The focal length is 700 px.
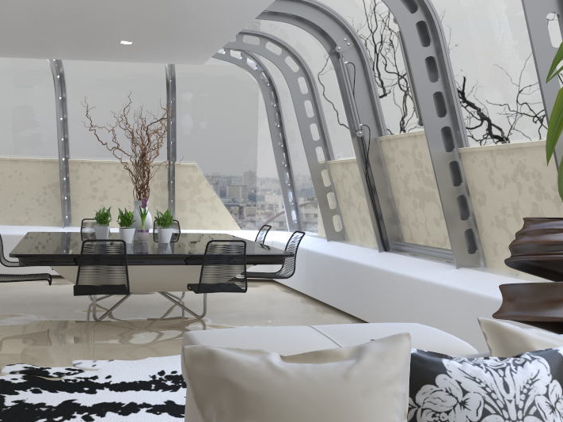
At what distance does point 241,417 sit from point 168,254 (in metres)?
4.59

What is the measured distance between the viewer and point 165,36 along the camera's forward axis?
7.26 m

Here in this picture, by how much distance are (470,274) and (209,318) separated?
2.87m

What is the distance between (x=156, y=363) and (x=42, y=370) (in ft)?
2.67

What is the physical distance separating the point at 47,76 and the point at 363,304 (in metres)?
5.74

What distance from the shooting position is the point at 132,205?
34.6 feet

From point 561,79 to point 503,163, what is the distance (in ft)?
2.96

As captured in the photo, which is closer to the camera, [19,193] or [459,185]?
[459,185]

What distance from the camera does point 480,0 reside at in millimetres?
5100

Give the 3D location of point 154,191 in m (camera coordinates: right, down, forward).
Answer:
(-1.90, -0.28, 10.49)

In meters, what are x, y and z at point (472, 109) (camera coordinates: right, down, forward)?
(1.53, -0.81, 5.60)

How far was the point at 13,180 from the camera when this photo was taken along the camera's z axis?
10.3m

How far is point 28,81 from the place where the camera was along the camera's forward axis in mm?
9965

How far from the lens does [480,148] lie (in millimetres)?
5498

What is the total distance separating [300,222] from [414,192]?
4.06 meters

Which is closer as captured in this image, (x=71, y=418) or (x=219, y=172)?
(x=71, y=418)

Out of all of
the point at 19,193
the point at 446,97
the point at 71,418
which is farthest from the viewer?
the point at 19,193

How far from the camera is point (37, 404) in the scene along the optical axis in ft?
13.9

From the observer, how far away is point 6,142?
10247 mm

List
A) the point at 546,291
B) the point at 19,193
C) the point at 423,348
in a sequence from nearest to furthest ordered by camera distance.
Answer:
the point at 423,348, the point at 546,291, the point at 19,193

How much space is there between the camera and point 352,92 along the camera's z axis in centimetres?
714

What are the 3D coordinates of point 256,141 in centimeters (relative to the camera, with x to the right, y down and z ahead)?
(-36, -103, 1039)

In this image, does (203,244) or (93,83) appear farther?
(93,83)
